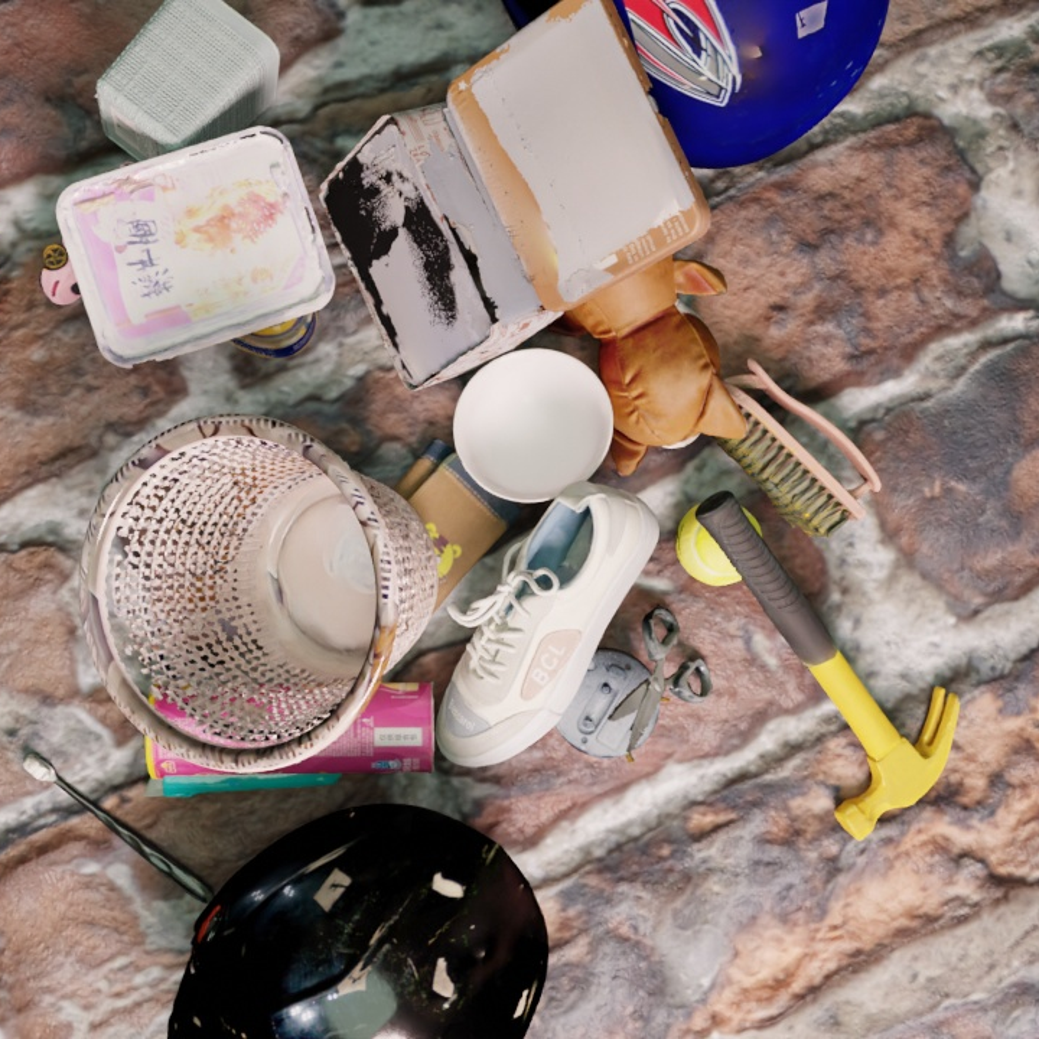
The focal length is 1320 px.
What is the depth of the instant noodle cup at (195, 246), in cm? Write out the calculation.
Edge pixels: (77, 285), (313, 209)
Real size parallel to the image plane ≈ 17.9 cm
Size in the image = √((313 − 77)² + (285 − 209)²) = 248 px
Depth = focal length × real size / size in the image = 1320 × 17.9 / 248 = 95.3 cm
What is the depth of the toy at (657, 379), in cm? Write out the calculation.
Edge pixels: (665, 257), (722, 439)
Real size parallel to the image plane ≈ 14.3 cm
Size in the image = √((722 − 665)² + (439 − 257)²) = 191 px
Depth = focal length × real size / size in the image = 1320 × 14.3 / 191 = 98.8 cm
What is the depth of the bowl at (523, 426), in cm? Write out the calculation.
Edge pixels: (452, 426), (613, 426)
Real size parallel to the image plane ≈ 12.2 cm
Size in the image = 613 − 452 = 161 px
Depth = focal length × real size / size in the image = 1320 × 12.2 / 161 = 100.0 cm
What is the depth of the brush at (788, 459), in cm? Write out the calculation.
Edge pixels: (724, 380), (863, 517)
Real size parallel to the image plane ≈ 15.0 cm
Size in the image = √((863 − 724)² + (517 − 380)²) = 195 px
Depth = focal length × real size / size in the image = 1320 × 15.0 / 195 = 101.5 cm
